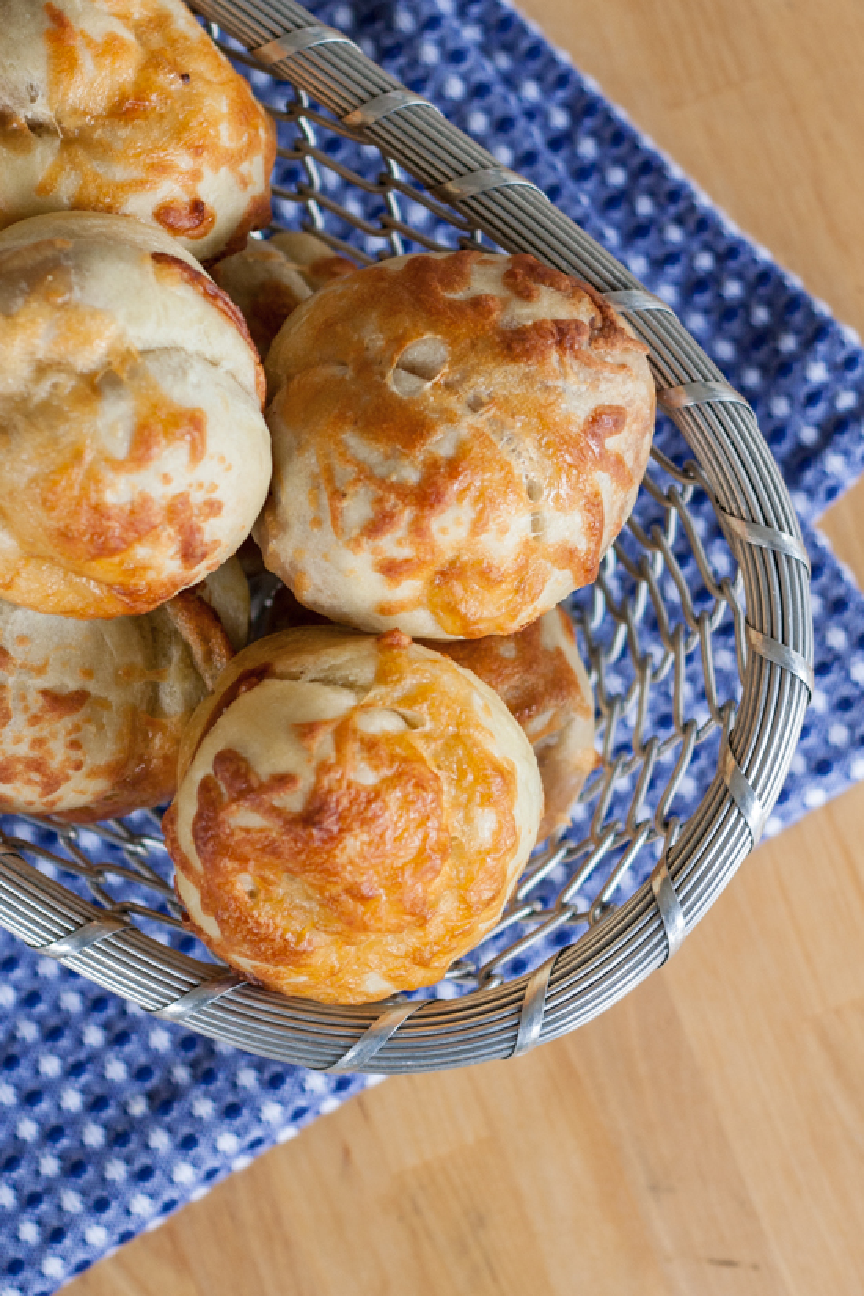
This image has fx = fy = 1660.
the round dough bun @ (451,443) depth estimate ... 325 mm
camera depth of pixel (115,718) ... 359 mm
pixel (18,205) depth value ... 331 mm
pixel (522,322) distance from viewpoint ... 334 mm
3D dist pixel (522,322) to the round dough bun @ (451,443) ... 31 mm
